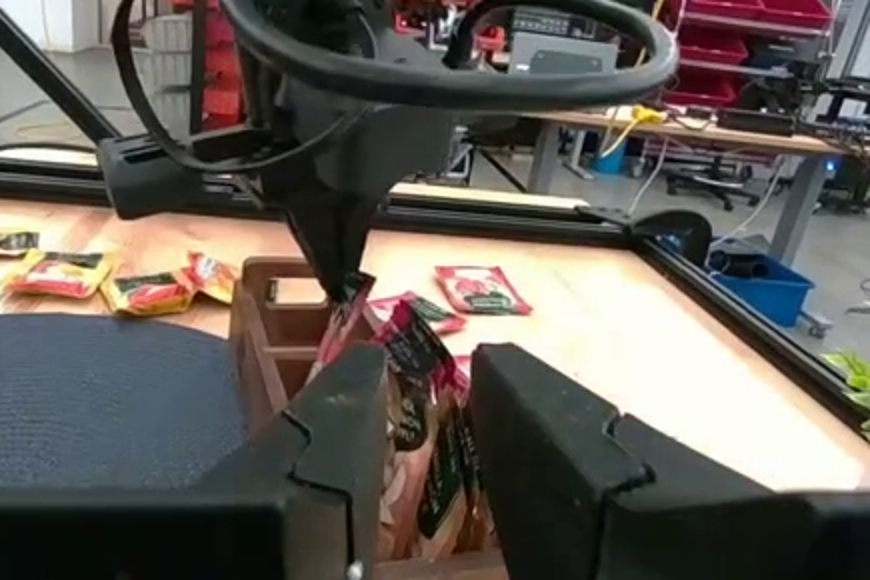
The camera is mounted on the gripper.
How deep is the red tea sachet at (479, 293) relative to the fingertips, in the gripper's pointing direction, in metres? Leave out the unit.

0.392

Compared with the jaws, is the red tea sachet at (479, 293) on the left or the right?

right

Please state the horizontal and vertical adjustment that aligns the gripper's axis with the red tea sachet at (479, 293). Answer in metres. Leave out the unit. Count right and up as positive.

(0.082, -0.170)

